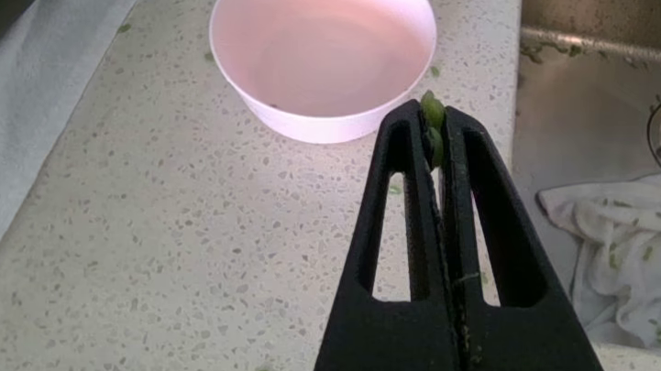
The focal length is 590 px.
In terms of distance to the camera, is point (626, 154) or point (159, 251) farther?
point (626, 154)

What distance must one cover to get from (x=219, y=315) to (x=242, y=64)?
14.8 cm

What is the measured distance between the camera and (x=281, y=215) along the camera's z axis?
31.1 centimetres

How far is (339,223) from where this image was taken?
30.9 cm

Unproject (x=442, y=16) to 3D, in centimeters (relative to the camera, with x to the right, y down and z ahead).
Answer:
(7.4, -11.2, 38.0)

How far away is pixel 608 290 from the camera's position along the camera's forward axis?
1.625ft

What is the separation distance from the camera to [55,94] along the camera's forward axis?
1.106 feet

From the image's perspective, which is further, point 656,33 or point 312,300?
point 656,33

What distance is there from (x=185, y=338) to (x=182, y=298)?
1.9cm

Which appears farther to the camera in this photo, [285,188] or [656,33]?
[656,33]

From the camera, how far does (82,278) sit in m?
0.293

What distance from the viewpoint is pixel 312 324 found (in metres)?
0.285

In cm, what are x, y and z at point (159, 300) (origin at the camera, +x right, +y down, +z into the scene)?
(-7.9, 5.3, 28.8)

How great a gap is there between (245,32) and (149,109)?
0.074 metres

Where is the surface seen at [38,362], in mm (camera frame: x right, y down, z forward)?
(-128, 78, 277)

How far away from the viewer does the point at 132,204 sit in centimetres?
31.0

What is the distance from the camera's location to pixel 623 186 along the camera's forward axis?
1.871 ft

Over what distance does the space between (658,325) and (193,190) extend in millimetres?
393

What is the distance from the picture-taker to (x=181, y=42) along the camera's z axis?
363 mm

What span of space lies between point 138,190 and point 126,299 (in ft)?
0.185

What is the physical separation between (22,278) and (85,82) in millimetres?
113
